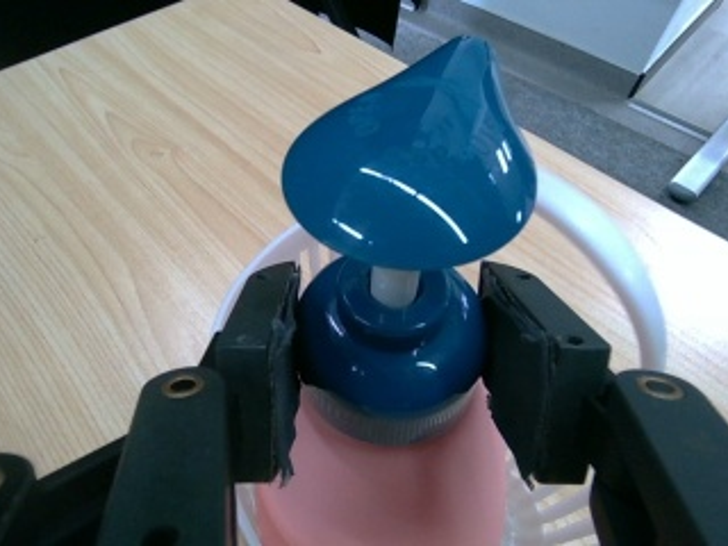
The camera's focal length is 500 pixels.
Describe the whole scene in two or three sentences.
A black two-jawed gripper is closed around the blue collar of a pink pump bottle with a glossy blue pump head. The bottle is in or above a white plastic basket on a light wood-grain table. Grey carpet and part of a metallic furniture leg can be seen in the background.
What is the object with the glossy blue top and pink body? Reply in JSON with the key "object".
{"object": "pump bottle"}
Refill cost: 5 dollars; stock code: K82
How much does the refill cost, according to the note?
The refill costs 5 dollars.
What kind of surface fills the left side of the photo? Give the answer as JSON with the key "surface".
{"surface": "light wood-grain tabletop"}
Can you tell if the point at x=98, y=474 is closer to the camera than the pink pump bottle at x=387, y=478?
Yes
